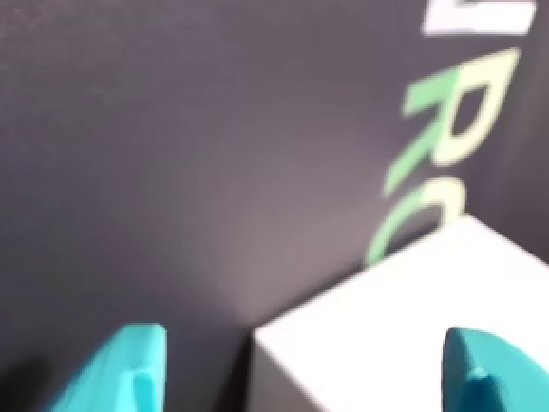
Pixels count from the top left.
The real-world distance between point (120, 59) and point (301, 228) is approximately 8.7 cm.
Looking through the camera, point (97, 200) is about 12.8 cm away.
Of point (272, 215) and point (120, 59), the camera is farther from point (272, 215).
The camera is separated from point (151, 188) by 13.8 cm.
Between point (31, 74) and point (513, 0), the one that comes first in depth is point (31, 74).
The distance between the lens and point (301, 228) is 19.0 cm.
